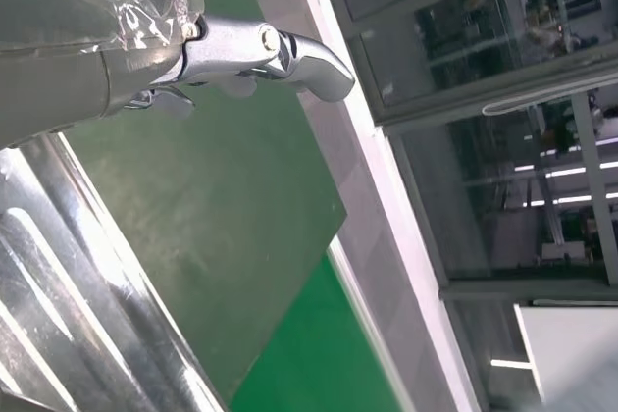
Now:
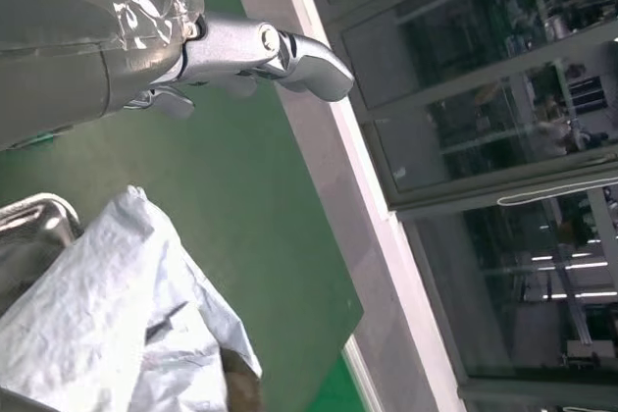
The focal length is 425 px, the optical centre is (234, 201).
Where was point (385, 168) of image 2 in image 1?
[371, 84]
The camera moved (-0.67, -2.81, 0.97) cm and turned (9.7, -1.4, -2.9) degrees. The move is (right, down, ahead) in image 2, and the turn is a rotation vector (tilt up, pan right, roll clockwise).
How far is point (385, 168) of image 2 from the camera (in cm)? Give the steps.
In image 1: (371, 84)
Lens distortion: small
Without the rotation = (371, 84) rotated by (-9.7, 1.4, 2.9) degrees = (382, 165)
Parallax in x = 382 − 385 = -3 px, too small to triangulate
Depth by eye ≈ 256.6 cm
